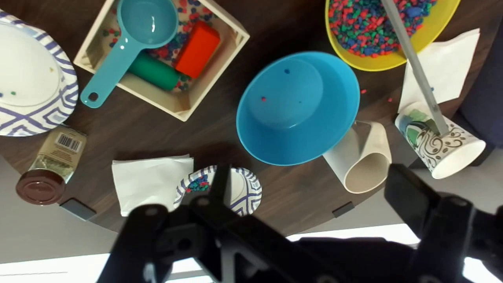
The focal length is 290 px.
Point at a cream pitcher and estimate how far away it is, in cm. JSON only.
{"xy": [342, 153], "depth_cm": 46.1}
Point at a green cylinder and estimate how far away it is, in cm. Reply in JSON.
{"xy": [155, 70], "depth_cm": 34.8}
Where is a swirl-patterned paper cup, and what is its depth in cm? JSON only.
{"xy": [428, 149], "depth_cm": 45.3}
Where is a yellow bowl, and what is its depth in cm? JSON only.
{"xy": [365, 64], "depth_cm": 37.8}
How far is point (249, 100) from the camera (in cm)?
42.5
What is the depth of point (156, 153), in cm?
45.3
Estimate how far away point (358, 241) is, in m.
0.096
